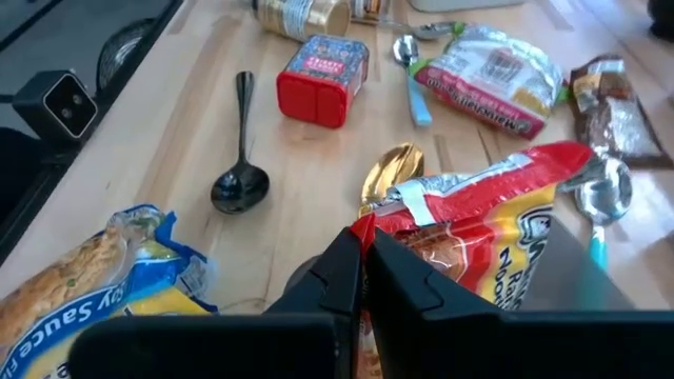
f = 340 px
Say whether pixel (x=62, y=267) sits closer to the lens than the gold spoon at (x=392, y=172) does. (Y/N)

Y

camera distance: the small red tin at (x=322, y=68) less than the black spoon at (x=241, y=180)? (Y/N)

N

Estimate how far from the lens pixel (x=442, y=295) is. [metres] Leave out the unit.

0.065

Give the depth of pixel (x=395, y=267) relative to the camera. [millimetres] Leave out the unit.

78

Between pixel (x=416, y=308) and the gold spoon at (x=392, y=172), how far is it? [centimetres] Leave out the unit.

20.4

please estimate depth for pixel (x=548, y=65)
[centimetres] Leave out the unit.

31.0

